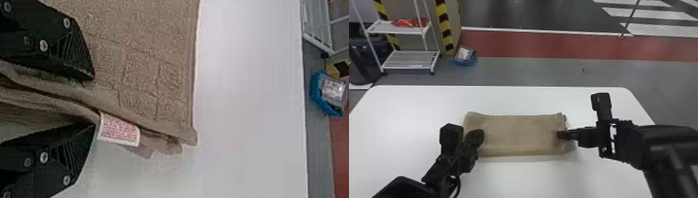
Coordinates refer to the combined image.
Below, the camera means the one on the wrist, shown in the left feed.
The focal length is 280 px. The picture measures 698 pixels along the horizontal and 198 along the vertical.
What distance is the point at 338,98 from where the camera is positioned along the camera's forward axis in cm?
181.2

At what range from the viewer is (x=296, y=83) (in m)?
0.362

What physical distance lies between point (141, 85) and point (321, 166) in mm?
1962

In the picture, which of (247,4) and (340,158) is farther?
(340,158)

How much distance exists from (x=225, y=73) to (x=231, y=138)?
6.8 cm

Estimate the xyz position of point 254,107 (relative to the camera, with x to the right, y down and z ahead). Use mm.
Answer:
(89, 9, 308)

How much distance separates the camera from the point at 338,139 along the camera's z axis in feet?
6.655

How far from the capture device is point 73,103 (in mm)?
185

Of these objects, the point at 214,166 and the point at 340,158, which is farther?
the point at 340,158

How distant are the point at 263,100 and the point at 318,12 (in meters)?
2.058

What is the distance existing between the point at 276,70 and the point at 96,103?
237mm

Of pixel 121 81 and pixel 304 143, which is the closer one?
pixel 121 81

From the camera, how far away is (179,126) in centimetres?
23.2

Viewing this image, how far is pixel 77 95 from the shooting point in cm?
18.6

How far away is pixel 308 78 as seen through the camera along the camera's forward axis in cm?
190.7

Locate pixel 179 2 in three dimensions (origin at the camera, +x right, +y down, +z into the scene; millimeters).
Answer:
(4, -89, 258)

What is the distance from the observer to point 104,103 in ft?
0.639
